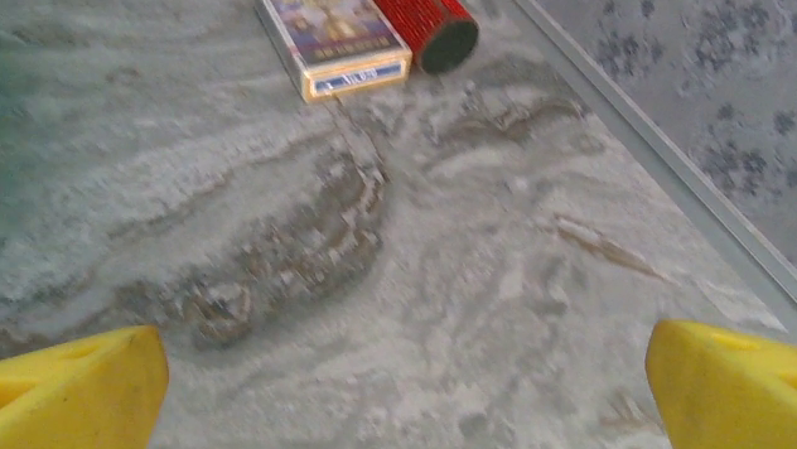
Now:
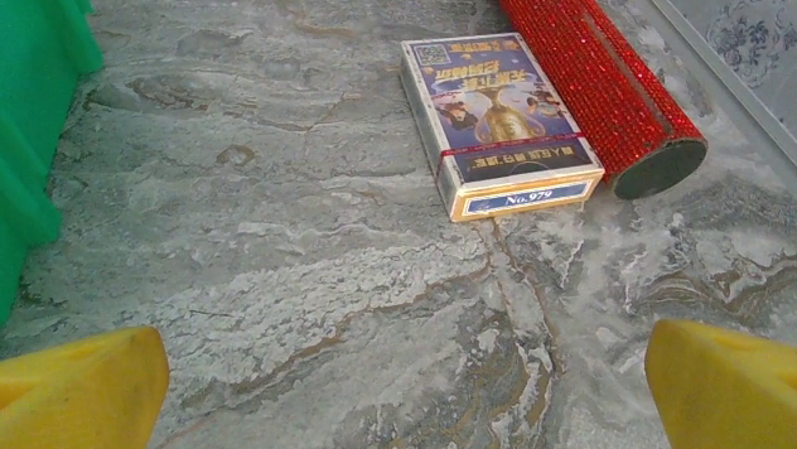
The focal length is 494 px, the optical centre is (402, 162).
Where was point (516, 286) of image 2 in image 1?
[356, 137]
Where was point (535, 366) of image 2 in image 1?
[371, 180]
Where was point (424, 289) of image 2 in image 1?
[288, 146]
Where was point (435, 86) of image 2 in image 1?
[282, 8]
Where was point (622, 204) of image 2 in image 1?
[432, 80]
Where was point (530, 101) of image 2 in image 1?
[356, 12]
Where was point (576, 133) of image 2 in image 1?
[391, 30]
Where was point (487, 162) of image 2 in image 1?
[324, 52]
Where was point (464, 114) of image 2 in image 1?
[306, 25]
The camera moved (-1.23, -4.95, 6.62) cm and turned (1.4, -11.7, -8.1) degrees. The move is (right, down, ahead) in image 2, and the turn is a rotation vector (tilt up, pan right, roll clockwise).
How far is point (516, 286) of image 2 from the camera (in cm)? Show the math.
Same point in image 1: (356, 137)
Lens distortion: small
Without the rotation = (356, 137) rotated by (-1.4, 11.7, 8.1) degrees = (460, 150)
Shift in y = 150 - 286 = -136 px
Pixels from centre = 150 - 162 = -12 px
Depth = (focal length · move down - pixels from centre · move ahead) / shift = (494 · (-4.95) - (-12) · 6.62) / (-136) = (-2445.3 - (-79.44)) / (-136) = -2365.86 / (-136) = 17.4 cm
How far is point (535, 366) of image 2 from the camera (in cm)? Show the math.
Same point in image 1: (371, 180)
Lens distortion: small
Without the rotation = (371, 180) rotated by (-1.4, 11.7, 8.1) degrees = (469, 195)
Shift in y = 195 - 366 = -171 px
Pixels from centre = 195 - 162 = 33 px
Depth = (focal length · move down - pixels from centre · move ahead) / shift = (494 · (-4.95) - 33 · 6.62) / (-171) = (-2445.3 - 218.46) / (-171) = -2663.76 / (-171) = 15.6 cm
